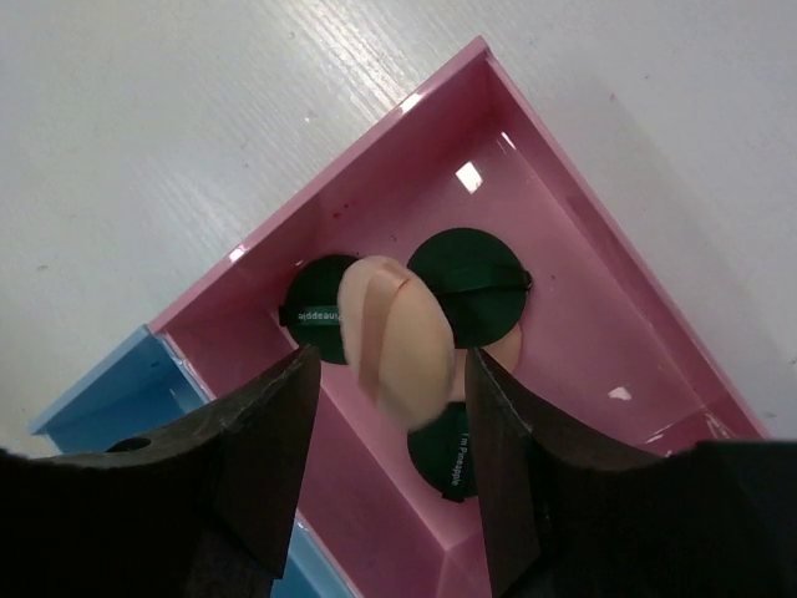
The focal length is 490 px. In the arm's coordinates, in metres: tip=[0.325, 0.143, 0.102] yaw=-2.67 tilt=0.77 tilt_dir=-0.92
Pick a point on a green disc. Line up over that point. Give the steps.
Green disc: at (480, 283)
Spot straight below the gripper: (428, 315)
Error right in the picture ≈ 0.024 m
Error up in the picture ≈ 0.018 m
Picture right, in the arm's axes = (cos(yaw), sin(yaw)) = (cos(-2.67), sin(-2.67)) = (-0.891, -0.454)
Picture up, in the arm's axes = (-sin(yaw), cos(yaw)) = (0.454, -0.891)
Move = error right × picture right + error up × picture up = 0.024 × (-0.891, -0.454) + 0.018 × (0.454, -0.891) = (-0.013, -0.027) m
Goal = tip + move = (0.325, 0.143) + (-0.013, -0.027) = (0.312, 0.116) m
Length of the move = √((-0.013)² + (-0.027)²) = 0.030 m
Lined up before moving (within 0.02 m)? 0.030 ≥ 0.02, so no
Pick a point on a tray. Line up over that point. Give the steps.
Tray: at (463, 156)
Spot straight below the gripper: (428, 315)
Error right in the picture ≈ 0.015 m
Error up in the picture ≈ 0.072 m
Picture right, in the arm's axes = (cos(yaw), sin(yaw)) = (cos(-2.67), sin(-2.67)) = (-0.891, -0.454)
Picture up, in the arm's axes = (-sin(yaw), cos(yaw)) = (0.454, -0.891)
Move = error right × picture right + error up × picture up = 0.015 × (-0.891, -0.454) + 0.072 × (0.454, -0.891) = (0.019, -0.071) m
Goal = tip + move = (0.325, 0.143) + (0.019, -0.071) = (0.344, 0.072) m
Length of the move = √(0.019² + (-0.071)²) = 0.073 m
Lined up before moving (within 0.02 m)? 0.073 ≥ 0.02, so no
